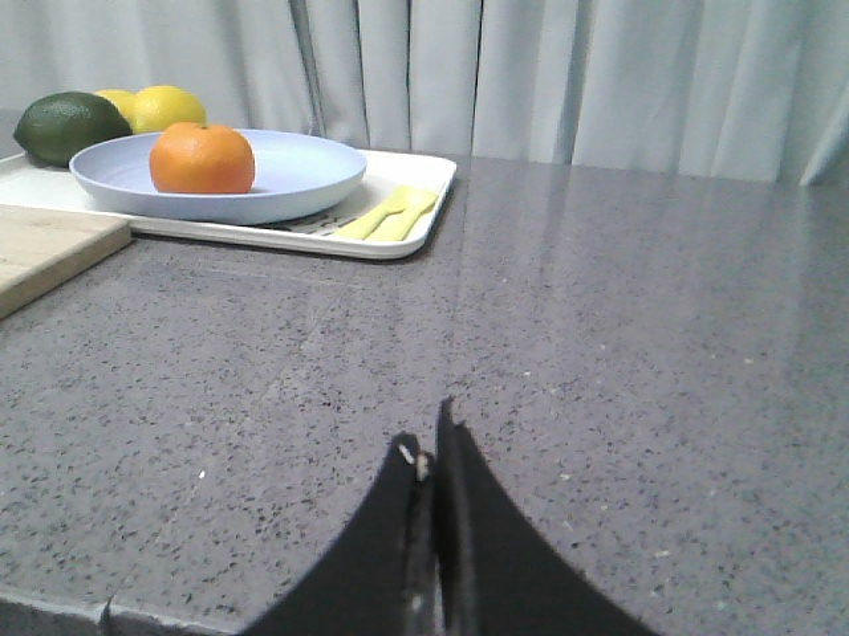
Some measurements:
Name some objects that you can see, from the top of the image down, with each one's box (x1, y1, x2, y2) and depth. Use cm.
1. yellow lemon: [130, 85, 207, 134], 60.4 cm
2. yellow lemon: [94, 89, 135, 122], 60.4 cm
3. orange fruit: [149, 122, 255, 195], 45.6 cm
4. light blue plate: [69, 130, 366, 225], 60.3 cm
5. white tray: [0, 151, 456, 260], 54.5 cm
6. yellow plastic utensil: [332, 186, 436, 241], 50.2 cm
7. wooden cutting board: [0, 204, 131, 319], 38.6 cm

